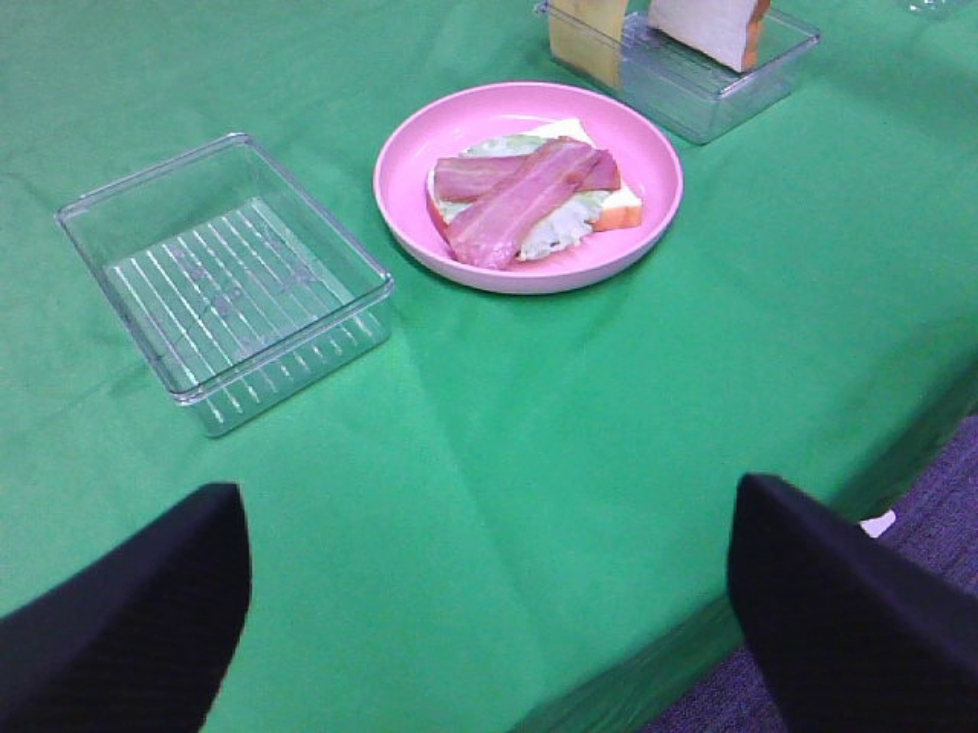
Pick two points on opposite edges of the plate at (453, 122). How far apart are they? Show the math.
Physical size ≈ 20.7 cm
Edges: (375, 187), (682, 187)
Size in the image = 682 - 375 = 307 px
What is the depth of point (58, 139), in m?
0.60
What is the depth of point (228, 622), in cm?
11.1
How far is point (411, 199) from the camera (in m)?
0.54
